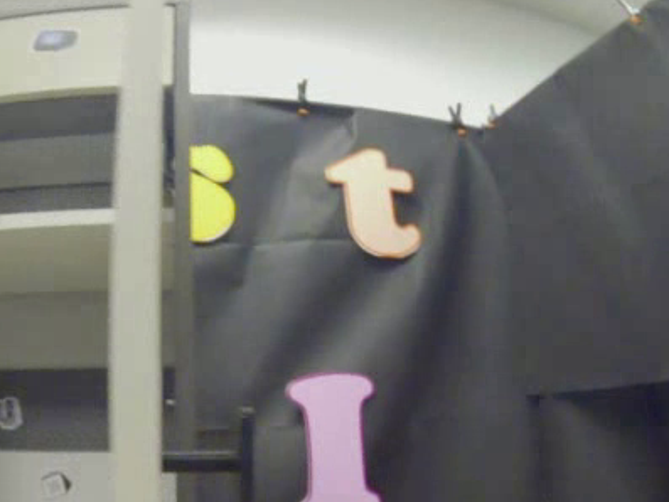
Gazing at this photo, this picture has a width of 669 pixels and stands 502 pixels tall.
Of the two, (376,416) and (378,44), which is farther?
(378,44)

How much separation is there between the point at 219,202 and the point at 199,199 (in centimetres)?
4.2

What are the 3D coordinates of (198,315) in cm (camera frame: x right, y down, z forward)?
(-26.0, 13.8, 100.4)

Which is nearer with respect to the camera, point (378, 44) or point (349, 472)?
point (349, 472)

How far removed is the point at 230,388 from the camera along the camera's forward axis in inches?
37.73

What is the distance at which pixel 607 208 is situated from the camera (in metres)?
0.957

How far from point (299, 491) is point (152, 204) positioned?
902mm

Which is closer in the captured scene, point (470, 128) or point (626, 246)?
point (626, 246)

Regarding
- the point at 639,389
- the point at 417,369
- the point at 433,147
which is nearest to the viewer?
the point at 639,389

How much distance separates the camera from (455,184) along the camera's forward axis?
4.212 ft

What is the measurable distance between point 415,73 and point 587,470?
117.1 centimetres

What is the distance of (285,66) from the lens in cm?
136.5

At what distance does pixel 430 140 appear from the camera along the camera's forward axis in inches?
52.93

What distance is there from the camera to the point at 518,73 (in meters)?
1.524

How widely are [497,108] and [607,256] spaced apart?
2.157 feet

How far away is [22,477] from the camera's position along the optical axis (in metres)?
0.586

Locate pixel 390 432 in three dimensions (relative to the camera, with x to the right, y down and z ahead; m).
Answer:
(0.120, 0.391, 1.005)

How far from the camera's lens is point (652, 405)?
83.6cm

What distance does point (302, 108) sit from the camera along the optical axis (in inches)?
51.09

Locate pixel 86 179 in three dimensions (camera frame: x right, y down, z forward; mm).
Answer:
(-325, -126, 685)

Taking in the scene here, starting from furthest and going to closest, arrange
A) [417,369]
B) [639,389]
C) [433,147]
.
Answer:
1. [433,147]
2. [417,369]
3. [639,389]

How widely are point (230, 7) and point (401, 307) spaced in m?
1.104

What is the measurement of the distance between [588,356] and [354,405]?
48.7 centimetres
